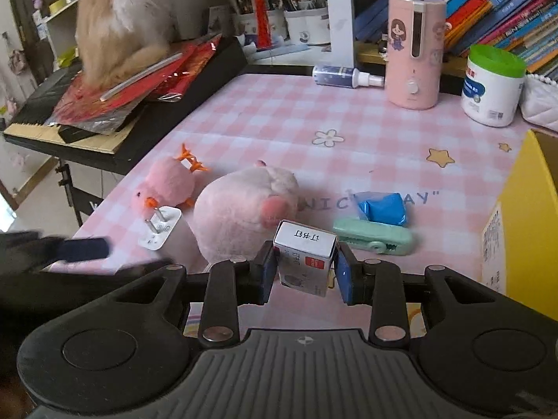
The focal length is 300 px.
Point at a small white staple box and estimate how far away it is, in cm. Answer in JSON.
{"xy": [306, 250], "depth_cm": 12.4}
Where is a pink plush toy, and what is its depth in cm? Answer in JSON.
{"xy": [240, 209], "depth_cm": 19.6}
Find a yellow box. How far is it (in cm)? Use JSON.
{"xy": [550, 250], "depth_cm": 10.8}
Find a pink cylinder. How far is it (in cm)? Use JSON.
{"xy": [415, 18], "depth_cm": 31.9}
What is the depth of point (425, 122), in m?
0.387
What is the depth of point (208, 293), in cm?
7.4
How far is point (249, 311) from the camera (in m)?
0.215
